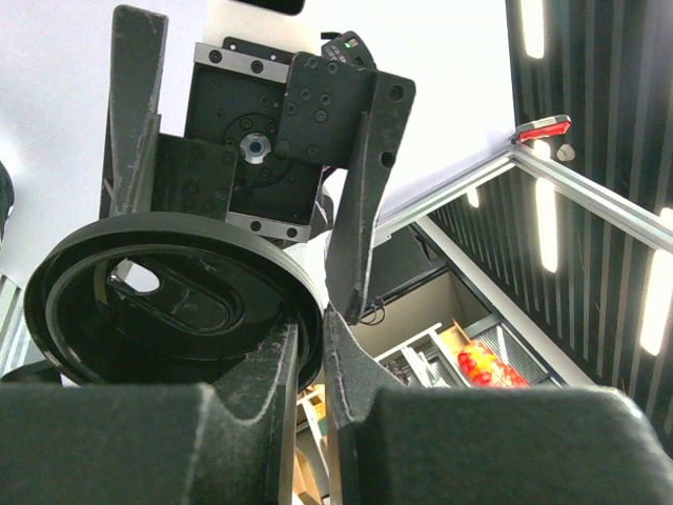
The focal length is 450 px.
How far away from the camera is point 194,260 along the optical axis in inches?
5.42

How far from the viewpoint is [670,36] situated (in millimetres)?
1988

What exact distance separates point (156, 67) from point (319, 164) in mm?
88

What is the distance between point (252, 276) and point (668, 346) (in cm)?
346.1

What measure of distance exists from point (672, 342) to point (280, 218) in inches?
131.93

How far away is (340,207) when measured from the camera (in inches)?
8.36

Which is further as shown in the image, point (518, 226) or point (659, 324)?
point (518, 226)

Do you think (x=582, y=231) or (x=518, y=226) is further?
(x=518, y=226)

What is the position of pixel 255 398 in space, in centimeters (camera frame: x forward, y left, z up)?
(7.6, 1.4, -2.5)

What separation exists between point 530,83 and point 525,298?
195.5 centimetres

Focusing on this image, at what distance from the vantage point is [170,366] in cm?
16.4

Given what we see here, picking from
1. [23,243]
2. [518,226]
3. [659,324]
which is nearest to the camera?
[23,243]

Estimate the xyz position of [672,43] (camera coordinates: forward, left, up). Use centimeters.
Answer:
(199.6, -144.6, 90.0)

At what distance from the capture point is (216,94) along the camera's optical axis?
9.03 inches

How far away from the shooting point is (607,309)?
10.535ft

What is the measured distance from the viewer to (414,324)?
4.399 metres

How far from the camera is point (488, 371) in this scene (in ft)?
12.246

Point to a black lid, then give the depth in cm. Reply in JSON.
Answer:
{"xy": [170, 300], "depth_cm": 14.9}
